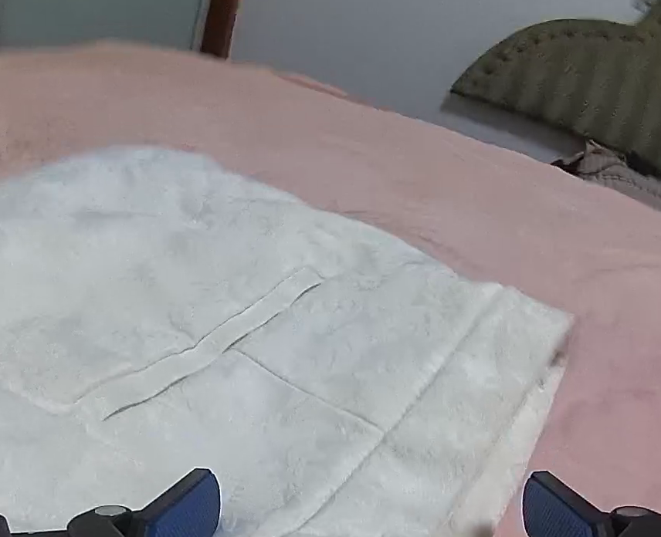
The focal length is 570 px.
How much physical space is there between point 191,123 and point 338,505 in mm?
449

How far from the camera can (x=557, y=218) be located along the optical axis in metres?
0.505

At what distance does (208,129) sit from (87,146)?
0.124m

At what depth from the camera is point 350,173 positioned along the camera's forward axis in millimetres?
485

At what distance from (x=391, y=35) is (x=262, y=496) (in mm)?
1478

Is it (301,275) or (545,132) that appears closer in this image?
(301,275)

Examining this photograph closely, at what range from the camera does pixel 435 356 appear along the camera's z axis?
200mm

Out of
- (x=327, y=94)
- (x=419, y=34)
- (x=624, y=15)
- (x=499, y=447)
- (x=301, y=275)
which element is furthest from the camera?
(x=419, y=34)

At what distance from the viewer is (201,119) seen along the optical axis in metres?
0.546

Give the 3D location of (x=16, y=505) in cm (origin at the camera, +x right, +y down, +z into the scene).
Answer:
(-8.7, 6.0, 12.9)

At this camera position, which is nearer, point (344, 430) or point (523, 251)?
point (344, 430)

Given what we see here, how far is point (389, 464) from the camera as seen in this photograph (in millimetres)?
166

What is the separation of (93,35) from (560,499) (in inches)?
54.71

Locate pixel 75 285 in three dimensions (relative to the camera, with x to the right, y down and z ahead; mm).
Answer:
(-101, 4, 214)

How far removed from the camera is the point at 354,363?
0.198m

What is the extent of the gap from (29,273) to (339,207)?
0.821 feet

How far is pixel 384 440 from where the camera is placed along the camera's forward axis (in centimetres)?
17.3

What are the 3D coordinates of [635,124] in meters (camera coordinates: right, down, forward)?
(0.703, -0.363, 1.196)

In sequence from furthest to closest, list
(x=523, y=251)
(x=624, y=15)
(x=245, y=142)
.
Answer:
(x=624, y=15) > (x=245, y=142) > (x=523, y=251)

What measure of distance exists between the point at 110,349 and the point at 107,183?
15.0 cm

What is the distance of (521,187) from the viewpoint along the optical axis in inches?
22.20

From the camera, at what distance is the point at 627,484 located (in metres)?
0.217

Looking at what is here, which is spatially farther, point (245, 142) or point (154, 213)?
point (245, 142)
